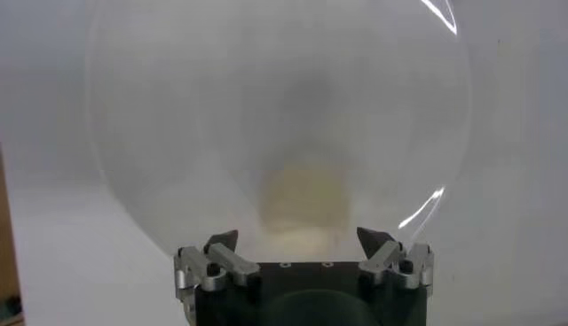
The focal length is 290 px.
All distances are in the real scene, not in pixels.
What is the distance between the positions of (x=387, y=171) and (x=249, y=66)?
15.7cm

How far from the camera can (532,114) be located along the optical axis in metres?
0.312

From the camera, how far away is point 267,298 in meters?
0.139

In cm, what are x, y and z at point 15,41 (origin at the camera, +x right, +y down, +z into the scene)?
(-19.6, -9.2, 21.0)

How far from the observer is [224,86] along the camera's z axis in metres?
0.238

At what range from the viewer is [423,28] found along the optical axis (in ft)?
0.843

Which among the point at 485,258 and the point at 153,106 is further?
the point at 485,258

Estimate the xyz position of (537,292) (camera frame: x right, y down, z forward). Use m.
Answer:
(0.302, 0.150, 0.349)

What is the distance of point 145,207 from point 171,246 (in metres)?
0.040

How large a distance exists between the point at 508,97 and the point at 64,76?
40.9 cm

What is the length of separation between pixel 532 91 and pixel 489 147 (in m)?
0.077

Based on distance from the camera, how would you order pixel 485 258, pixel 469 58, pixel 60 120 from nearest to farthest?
pixel 60 120 < pixel 469 58 < pixel 485 258

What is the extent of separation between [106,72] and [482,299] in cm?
43.6

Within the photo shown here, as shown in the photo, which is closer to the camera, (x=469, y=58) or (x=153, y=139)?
(x=153, y=139)

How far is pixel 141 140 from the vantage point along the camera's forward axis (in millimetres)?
226

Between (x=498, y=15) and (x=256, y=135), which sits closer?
(x=256, y=135)

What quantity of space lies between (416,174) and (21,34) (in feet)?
1.125

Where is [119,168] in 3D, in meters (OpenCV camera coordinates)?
(-0.129, 0.000, 0.225)

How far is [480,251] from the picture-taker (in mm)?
321

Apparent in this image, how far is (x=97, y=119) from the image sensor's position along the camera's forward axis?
0.718 ft

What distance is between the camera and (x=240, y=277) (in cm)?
14.7

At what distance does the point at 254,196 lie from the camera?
0.255m

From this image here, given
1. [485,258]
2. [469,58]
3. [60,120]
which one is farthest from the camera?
[485,258]
